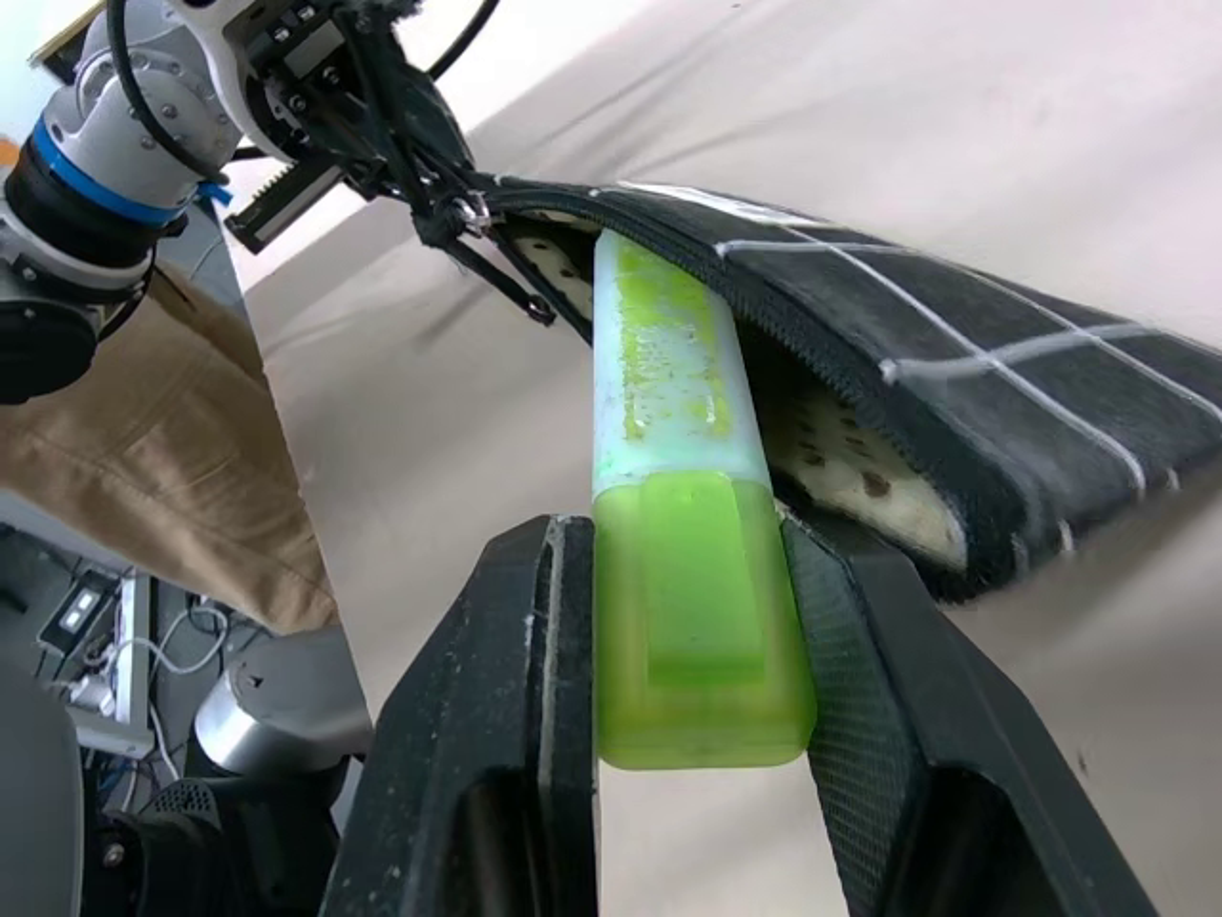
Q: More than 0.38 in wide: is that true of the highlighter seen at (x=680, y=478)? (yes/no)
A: Yes
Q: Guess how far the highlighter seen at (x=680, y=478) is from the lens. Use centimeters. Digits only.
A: 9.4
